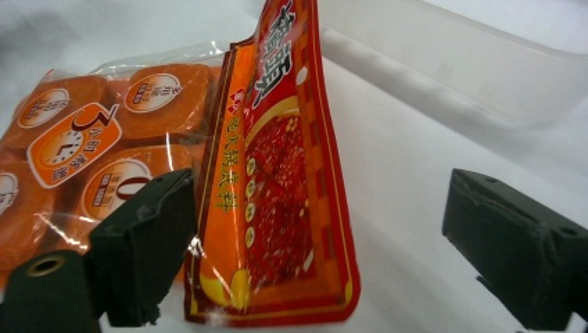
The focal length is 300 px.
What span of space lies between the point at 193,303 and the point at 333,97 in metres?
0.139

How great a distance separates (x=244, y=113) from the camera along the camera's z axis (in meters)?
0.172

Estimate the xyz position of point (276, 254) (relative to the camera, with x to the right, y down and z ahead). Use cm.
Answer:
(-0.6, 3.3, 11.3)

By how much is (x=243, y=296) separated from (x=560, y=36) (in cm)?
24.2

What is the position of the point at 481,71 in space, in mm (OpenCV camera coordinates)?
(109, -55, 174)

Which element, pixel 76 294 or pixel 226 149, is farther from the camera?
pixel 226 149

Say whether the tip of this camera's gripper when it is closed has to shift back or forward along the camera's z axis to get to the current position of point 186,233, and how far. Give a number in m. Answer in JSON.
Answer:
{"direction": "back", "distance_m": 0.025}

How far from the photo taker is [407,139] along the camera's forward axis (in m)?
0.168

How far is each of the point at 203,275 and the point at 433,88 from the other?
165 millimetres

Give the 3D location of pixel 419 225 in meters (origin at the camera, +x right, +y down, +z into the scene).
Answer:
(0.060, 0.028, 0.143)

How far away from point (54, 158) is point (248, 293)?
0.446 ft

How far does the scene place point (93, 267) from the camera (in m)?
0.064

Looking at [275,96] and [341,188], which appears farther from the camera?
[275,96]

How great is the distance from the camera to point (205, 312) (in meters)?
0.126

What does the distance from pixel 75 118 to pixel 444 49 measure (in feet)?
0.725

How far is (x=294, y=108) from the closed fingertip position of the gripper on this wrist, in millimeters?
35

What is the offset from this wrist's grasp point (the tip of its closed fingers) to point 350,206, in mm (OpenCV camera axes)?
(20, 14, 41)

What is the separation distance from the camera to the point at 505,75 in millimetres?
174

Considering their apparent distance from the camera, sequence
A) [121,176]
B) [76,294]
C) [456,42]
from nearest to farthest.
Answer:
[76,294]
[121,176]
[456,42]

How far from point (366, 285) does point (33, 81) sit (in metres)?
0.311

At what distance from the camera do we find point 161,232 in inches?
2.91

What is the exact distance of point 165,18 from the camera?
0.275 metres

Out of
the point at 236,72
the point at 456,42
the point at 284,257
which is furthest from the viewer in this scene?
the point at 236,72

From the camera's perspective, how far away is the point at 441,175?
15.4 cm

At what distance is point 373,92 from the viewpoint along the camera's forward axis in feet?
0.621

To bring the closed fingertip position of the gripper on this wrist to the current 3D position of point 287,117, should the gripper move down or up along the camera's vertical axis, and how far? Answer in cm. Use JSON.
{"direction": "up", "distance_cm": 2.8}
